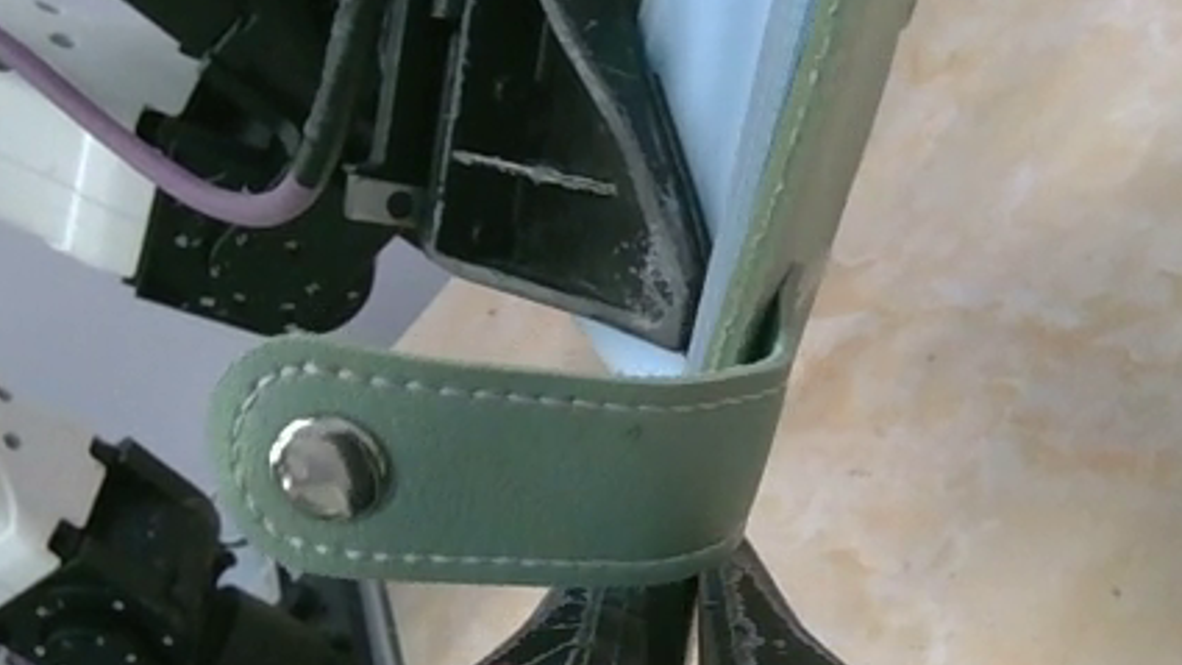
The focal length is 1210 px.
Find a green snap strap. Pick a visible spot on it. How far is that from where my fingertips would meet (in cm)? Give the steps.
Where the fingertips would meet: at (671, 553), depth ≈ 14.9 cm
Green snap strap: at (552, 477), depth ≈ 9.9 cm
Forward = object depth - fingertip depth = 9.9 - 14.9 = -5.0 cm
Right of the fingertips ≈ -0.9 cm
Down from the fingertips ≈ -1.3 cm
Distance = sqrt(forward^2 + right^2 + down^2) = sqrt((-5.0)^2 + (-0.9)^2 + (-1.3)^2) = 5.2 cm
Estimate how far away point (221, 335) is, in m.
0.77
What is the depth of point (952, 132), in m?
0.46
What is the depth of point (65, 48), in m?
0.33
